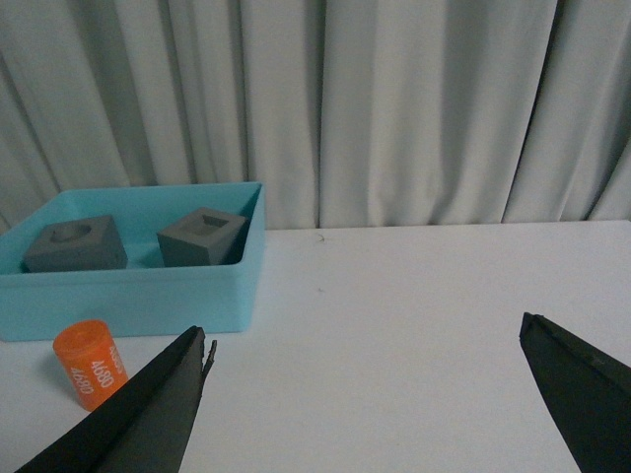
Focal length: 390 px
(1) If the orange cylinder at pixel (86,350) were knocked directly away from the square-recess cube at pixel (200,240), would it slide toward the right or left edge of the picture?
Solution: Left
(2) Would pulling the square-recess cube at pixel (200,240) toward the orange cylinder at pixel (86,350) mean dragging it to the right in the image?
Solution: No
